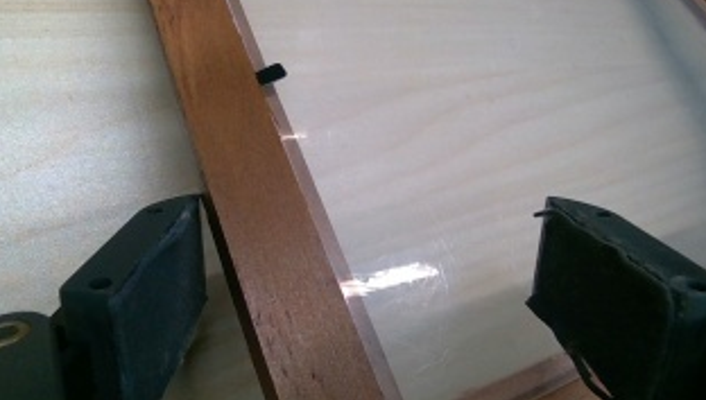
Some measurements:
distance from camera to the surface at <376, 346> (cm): 12.9
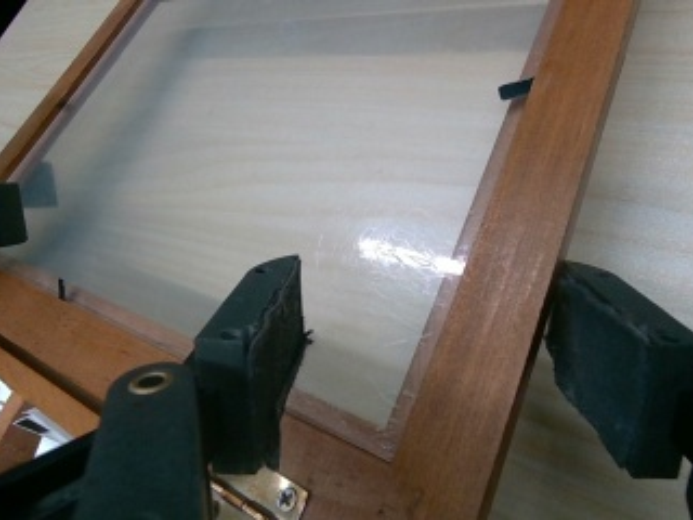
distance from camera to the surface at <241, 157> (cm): 22.0
